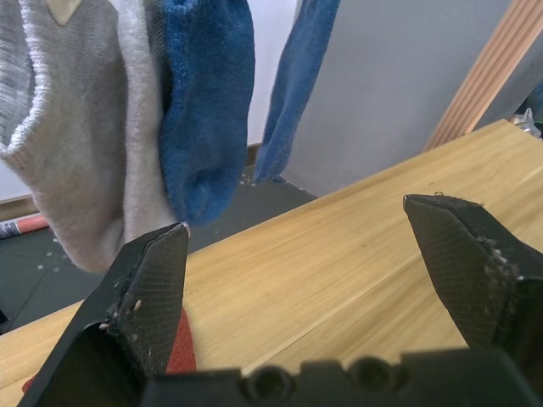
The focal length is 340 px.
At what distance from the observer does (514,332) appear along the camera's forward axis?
0.062 meters

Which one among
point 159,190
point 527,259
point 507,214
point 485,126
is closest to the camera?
point 527,259

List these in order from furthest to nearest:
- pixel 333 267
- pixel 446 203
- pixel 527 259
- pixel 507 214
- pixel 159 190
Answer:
1. pixel 507 214
2. pixel 333 267
3. pixel 159 190
4. pixel 446 203
5. pixel 527 259

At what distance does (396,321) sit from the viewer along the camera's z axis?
247 mm

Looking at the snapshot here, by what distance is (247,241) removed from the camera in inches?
10.66

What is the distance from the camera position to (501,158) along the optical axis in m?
0.455

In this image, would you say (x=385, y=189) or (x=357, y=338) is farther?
(x=385, y=189)

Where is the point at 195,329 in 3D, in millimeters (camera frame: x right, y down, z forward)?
(-52, 82, 214)

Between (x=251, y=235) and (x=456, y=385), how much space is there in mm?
232

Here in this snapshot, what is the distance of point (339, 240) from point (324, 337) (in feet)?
0.292

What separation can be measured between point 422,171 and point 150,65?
339mm

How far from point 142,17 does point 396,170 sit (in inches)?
12.46

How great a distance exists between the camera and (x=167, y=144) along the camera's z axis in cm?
17.8

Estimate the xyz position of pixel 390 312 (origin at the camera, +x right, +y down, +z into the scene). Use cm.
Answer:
(8.6, 8.4, 25.1)

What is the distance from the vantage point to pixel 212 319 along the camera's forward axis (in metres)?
0.221

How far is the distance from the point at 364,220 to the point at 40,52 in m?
0.269

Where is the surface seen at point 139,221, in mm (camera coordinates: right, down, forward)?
(-78, 12, 191)

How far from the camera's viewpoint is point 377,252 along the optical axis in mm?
290

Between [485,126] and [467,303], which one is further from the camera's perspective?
[485,126]

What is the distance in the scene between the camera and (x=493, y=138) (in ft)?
1.619

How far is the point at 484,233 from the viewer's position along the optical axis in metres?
0.070

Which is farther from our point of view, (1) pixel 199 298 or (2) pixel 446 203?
(1) pixel 199 298

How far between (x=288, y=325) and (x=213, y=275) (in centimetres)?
6.4
